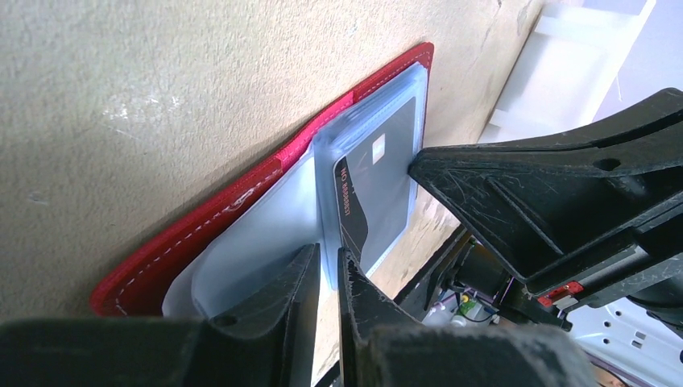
### How far into the scene is pixel (259,57), counting from the camera?
a: 17.5 centimetres b: 2.4 centimetres c: 9.0 centimetres d: 4.6 centimetres
c

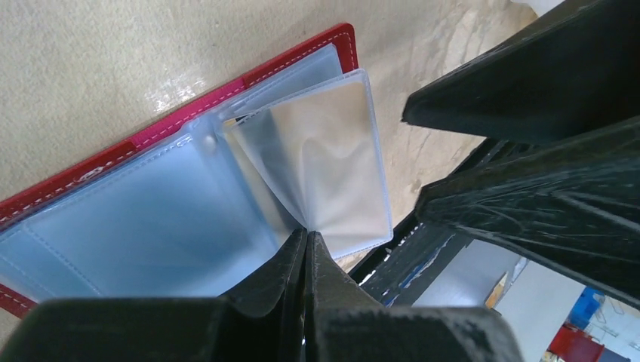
### How far into the scene is pixel (381,47), counting from the camera?
a: 16.5 centimetres b: 34.9 centimetres c: 7.8 centimetres
a

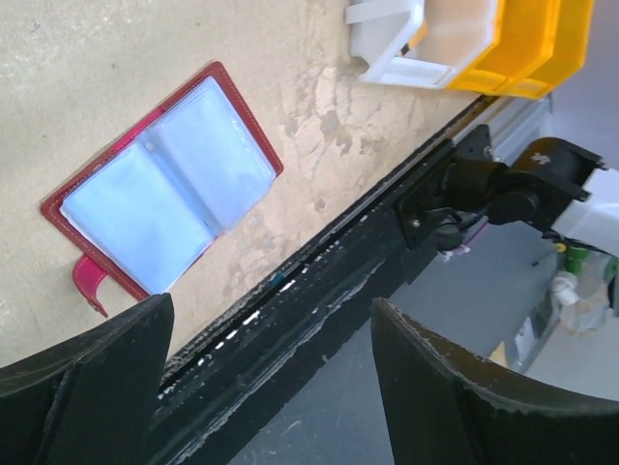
### How far into the scene is pixel (449,61), counting from the camera?
a: 20.0 centimetres b: 41.8 centimetres
b

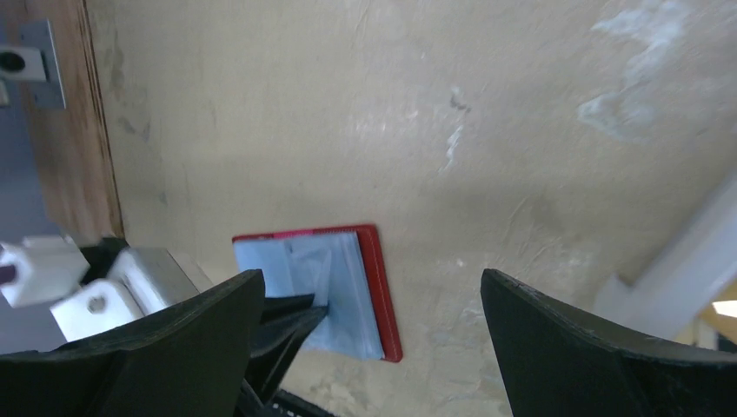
### How far into the scene is pixel (590,122), counting from the camera?
a: 63.4 centimetres b: 27.3 centimetres c: 41.6 centimetres d: 17.9 centimetres
d

